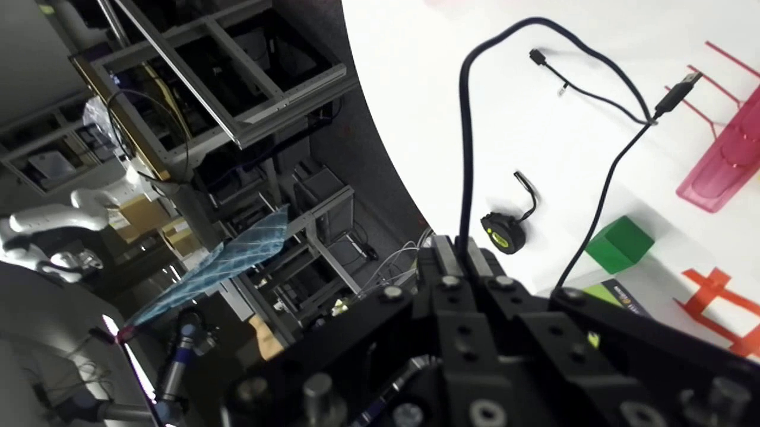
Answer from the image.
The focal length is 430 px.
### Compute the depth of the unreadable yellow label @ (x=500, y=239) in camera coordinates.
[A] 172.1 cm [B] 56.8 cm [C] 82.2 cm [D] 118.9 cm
[C]

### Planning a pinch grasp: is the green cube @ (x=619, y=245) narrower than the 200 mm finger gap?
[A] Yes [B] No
[A]

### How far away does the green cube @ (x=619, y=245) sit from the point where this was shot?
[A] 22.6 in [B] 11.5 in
[A]

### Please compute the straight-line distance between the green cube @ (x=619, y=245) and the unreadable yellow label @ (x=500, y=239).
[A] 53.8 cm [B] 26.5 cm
[B]

